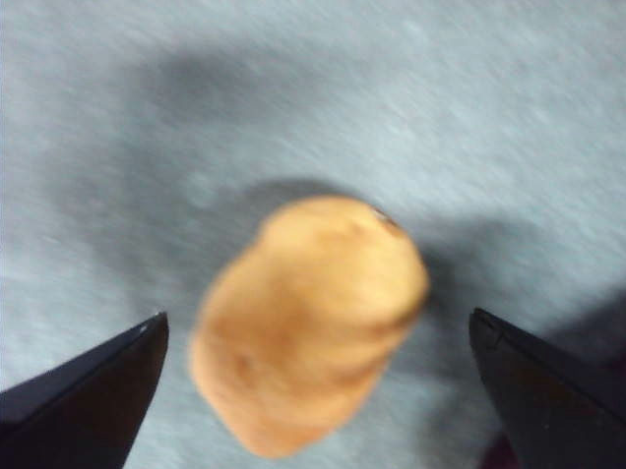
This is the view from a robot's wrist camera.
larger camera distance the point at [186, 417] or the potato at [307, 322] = point at [186, 417]
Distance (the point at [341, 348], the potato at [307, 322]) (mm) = 12
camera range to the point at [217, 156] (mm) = 194
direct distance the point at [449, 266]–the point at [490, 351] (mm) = 49
